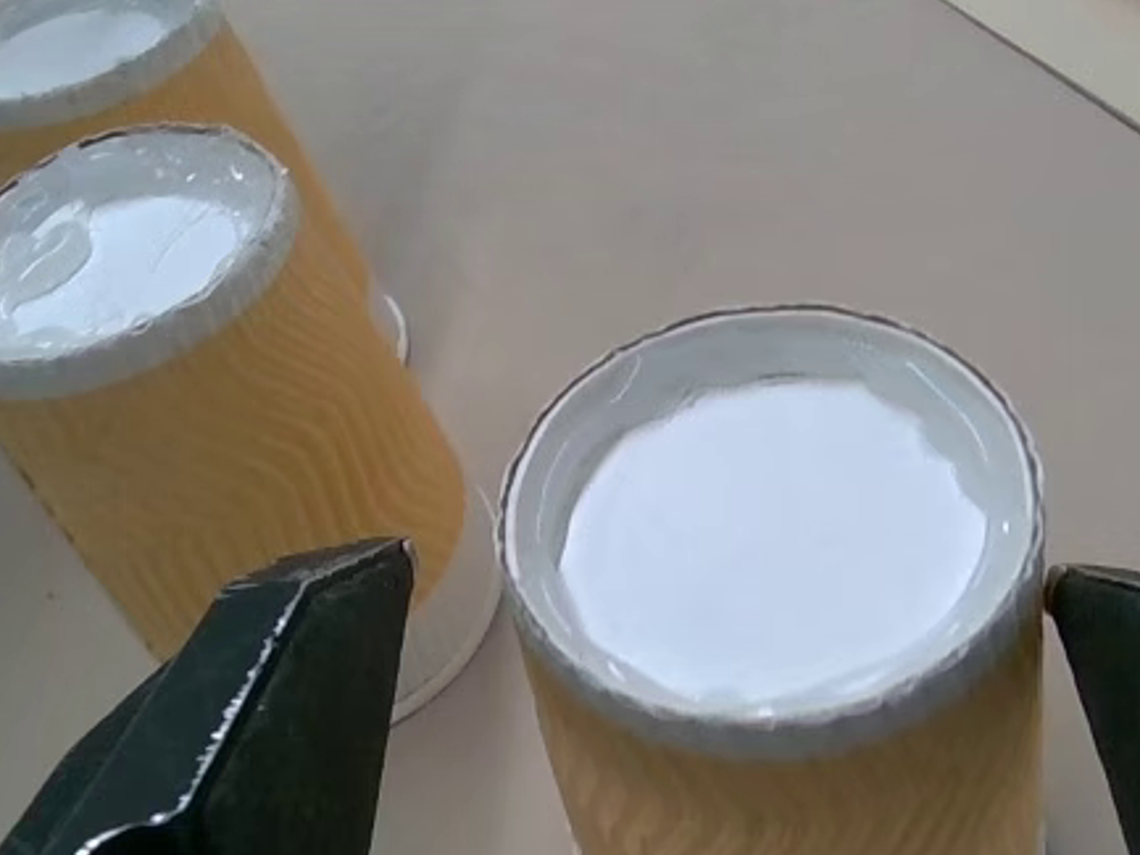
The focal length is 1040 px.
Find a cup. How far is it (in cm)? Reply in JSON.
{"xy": [143, 317], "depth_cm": 13.0}
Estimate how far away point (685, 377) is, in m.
0.11
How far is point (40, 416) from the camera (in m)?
0.13
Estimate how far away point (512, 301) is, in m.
0.25
